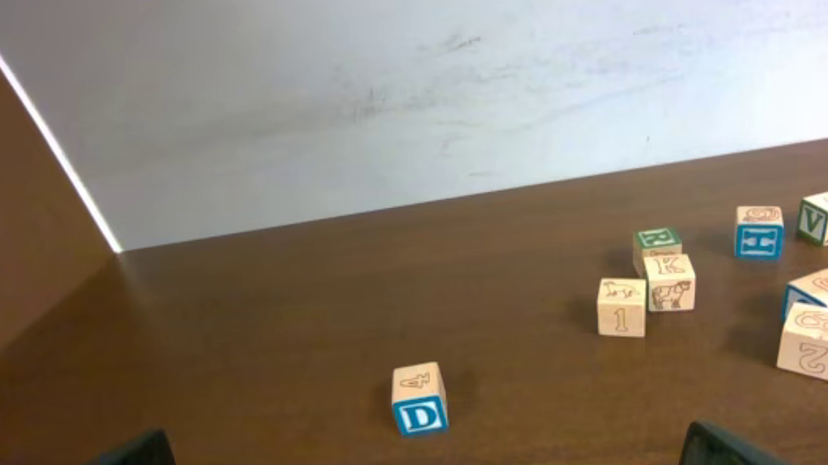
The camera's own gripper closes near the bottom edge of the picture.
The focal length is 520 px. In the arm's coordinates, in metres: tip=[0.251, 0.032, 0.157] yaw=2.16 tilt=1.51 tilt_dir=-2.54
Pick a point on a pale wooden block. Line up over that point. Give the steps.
Pale wooden block: at (819, 327)
Where the gripper would land: below the image
Error right in the image ~ 0.190 m
Error up in the image ~ 0.164 m
Image right, in the arm's axes = (cos(yaw), sin(yaw)) = (cos(2.16), sin(2.16)) = (-0.556, 0.831)
Image up, in the arm's axes = (-sin(yaw), cos(yaw)) = (-0.831, -0.556)
Move = error right * image right + error up * image up = 0.190 * (-0.556, 0.831) + 0.164 * (-0.831, -0.556) = (-0.242, 0.067) m
New position = tip + move = (0.251, 0.032) + (-0.242, 0.067) = (0.009, 0.099) m
Length of the move = sqrt((-0.242)**2 + 0.067**2) = 0.251 m
Already lined up (within 0.02 m)? 0.251 >= 0.02, so no
